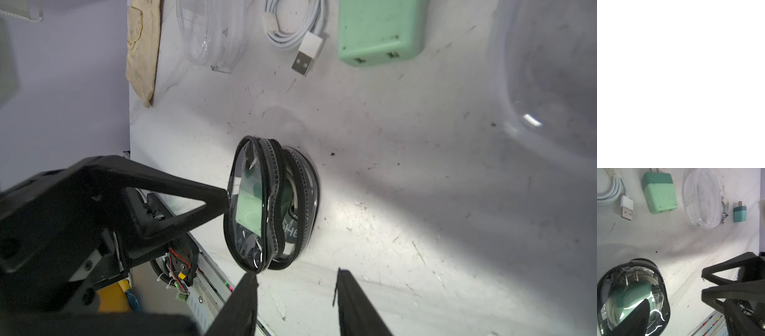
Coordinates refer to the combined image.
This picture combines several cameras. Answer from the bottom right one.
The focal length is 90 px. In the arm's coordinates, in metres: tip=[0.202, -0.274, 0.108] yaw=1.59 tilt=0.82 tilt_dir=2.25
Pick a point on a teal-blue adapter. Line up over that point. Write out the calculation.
Teal-blue adapter: at (739, 213)
Spot straight below the gripper: (668, 291)
Offset right in the image ≈ 0.262 m
Offset up in the image ≈ 0.161 m
Image right, in the arm's axes = (cos(yaw), sin(yaw)) = (cos(1.59), sin(1.59)) = (-0.019, 1.000)
Image up, in the arm's axes = (-sin(yaw), cos(yaw)) = (-1.000, -0.019)
Move = offset right × image right + offset up × image up = 0.262 × (-0.019, 1.000) + 0.161 × (-1.000, -0.019) = (-0.166, 0.259) m
Target = tip + move = (0.202, -0.274) + (-0.166, 0.259) = (0.036, -0.015) m
Length of the move = √((-0.166)² + 0.259²) = 0.308 m
Lined up before moving (within 0.02 m)? 0.308 ≥ 0.02, so no
